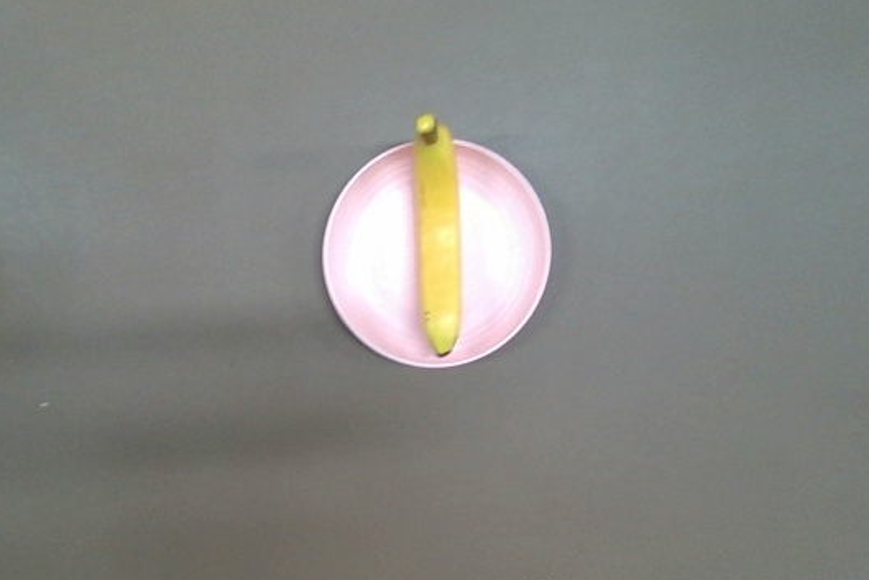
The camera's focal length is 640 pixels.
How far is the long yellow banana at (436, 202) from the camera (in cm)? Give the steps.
Actual size: about 19.0 cm
Opposite edges: (433, 115), (443, 353)
Apparent size = sqrt((443 - 433)^2 + (353 - 115)^2) = 238 px
Depth = focal length * actual size / apparent size = 640 * 19.0 / 238 = 51.1 cm
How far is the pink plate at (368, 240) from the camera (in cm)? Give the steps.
Actual size: about 19.8 cm
Opposite edges: (324, 254), (551, 254)
Apparent size = 551 - 324 = 227 px
Depth = focal length * actual size / apparent size = 640 * 19.8 / 227 = 55.8 cm
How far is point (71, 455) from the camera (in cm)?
62.2
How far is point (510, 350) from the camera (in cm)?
58.9
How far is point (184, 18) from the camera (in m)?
0.539
